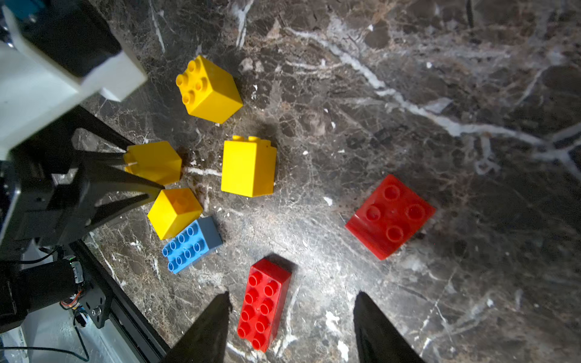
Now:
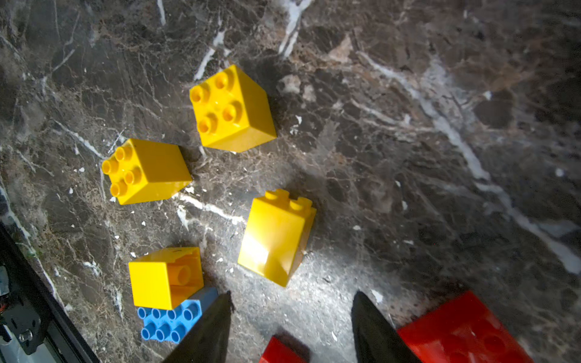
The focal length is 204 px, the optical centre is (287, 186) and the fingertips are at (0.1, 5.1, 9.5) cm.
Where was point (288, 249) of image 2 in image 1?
[250, 168]
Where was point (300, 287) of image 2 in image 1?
[275, 212]
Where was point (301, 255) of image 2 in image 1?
[271, 185]
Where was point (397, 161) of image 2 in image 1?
[323, 94]
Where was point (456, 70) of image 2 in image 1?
[348, 18]
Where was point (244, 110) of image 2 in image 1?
[208, 80]
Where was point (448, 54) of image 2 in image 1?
[340, 9]
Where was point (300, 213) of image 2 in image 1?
[255, 141]
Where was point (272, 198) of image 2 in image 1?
[237, 138]
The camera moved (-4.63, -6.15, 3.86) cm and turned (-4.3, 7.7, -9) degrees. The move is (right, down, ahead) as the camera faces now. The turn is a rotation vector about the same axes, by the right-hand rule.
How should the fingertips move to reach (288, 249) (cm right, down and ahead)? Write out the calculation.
Same point in image 1: (250, 168)
Lens distortion: small
Without the rotation = (250, 168) rotated by (4.3, -7.7, 9) degrees = (225, 144)
Shift in y = 144 - 249 = -105 px
Pixels from centre = 144 - 186 = -42 px
Depth = (focal length × move down - pixels from centre × move ahead) / shift = (204 × (-6.15) - (-42) × 3.86) / (-105) = (-1254.6 - (-162.12)) / (-105) = -1092.48 / (-105) = 10.4 cm
Right of the camera ≈ 0.1 cm
Down from the camera ≈ 3.0 cm
Offset = (right, down, depth) - fingertips = (0.1, 3.0, 10.4) - (0.1, 5.1, 9.5) = (0.0, -2.1, 0.9) cm
If I closed now, would that point be between the fingertips? no
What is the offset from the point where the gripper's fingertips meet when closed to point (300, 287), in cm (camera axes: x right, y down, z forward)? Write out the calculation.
Same point in image 1: (275, 212)
Lens distortion: small
Without the rotation = (275, 212) rotated by (4.3, -7.7, 9) degrees = (245, 193)
Shift in y = 193 - 287 = -94 px
Pixels from centre = 193 - 186 = 7 px
Depth = (focal length × move down - pixels from centre × move ahead) / shift = (204 × (-6.15) - 7 × 3.86) / (-94) = (-1254.6 - 27.02) / (-94) = -1281.62 / (-94) = 13.6 cm
Right of the camera ≈ 0.9 cm
Down from the camera ≈ 6.3 cm
Offset = (right, down, depth) - fingertips = (0.9, 6.3, 13.6) - (0.1, 5.1, 9.5) = (0.8, 1.2, 4.1) cm
If I closed now, would that point be between the fingertips? no
